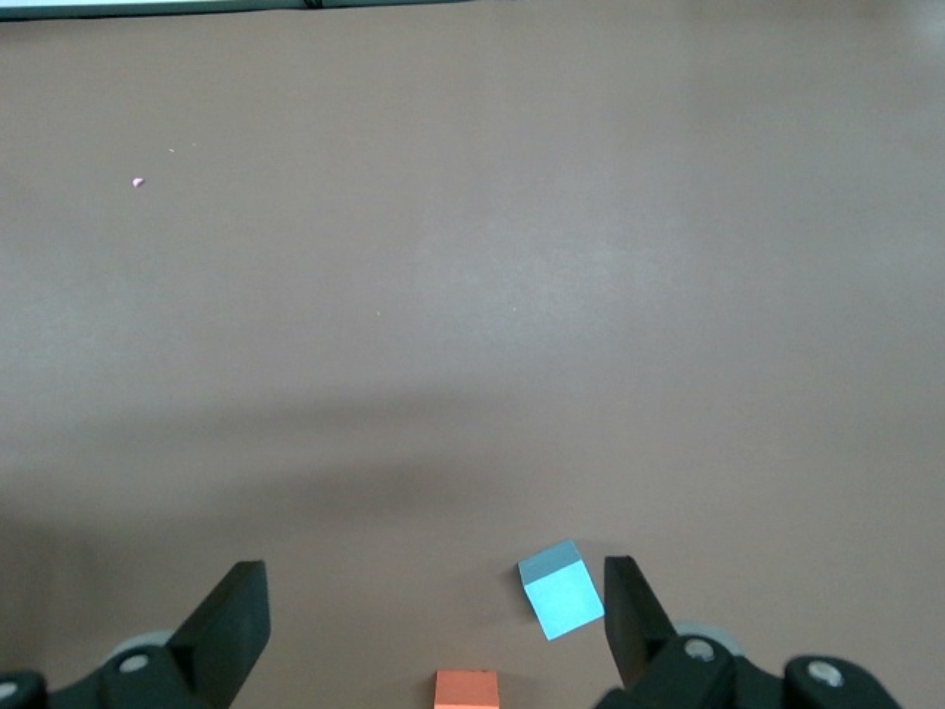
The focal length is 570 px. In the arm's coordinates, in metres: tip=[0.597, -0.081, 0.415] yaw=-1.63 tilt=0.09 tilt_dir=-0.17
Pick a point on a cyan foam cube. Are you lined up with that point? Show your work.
Cyan foam cube: at (555, 579)
Going straight down, the gripper lands at: (458, 403)
Gap right in the picture ≈ 0.091 m
Gap up in the picture ≈ -0.162 m
Picture right, in the arm's axes = (cos(yaw), sin(yaw)) = (cos(-1.63), sin(-1.63)) = (-0.059, -0.998)
Picture up, in the arm's axes = (-sin(yaw), cos(yaw)) = (0.998, -0.059)
Move = gap right × picture right + gap up × picture up = 0.091 × (-0.059, -0.998) + (-0.162) × (0.998, -0.059) = (-0.167, -0.081) m
Goal = tip + move = (0.597, -0.081) + (-0.167, -0.081) = (0.430, -0.162) m
Distance to move = √((-0.167)² + (-0.081)²) = 0.186 m
Lined up (within 0.02 m)? 0.186 ≥ 0.02, so no
